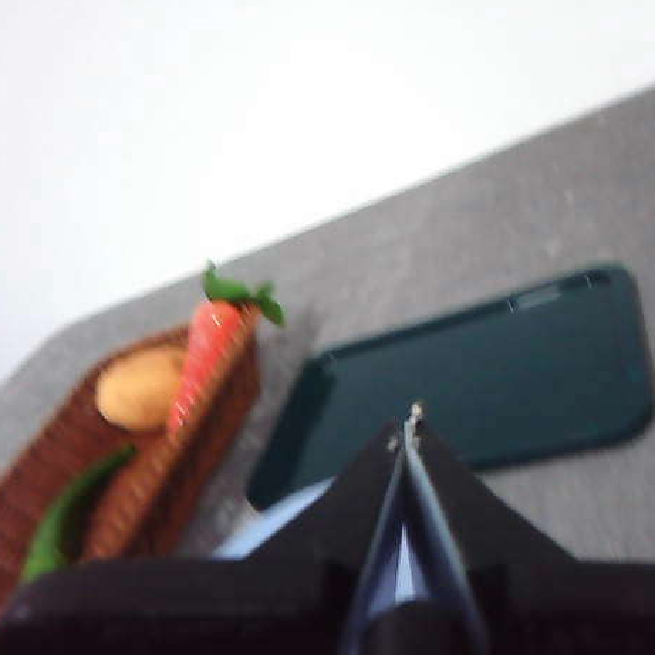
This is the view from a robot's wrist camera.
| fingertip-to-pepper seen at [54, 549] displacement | Left 23 cm, down 23 cm and forward 24 cm. |
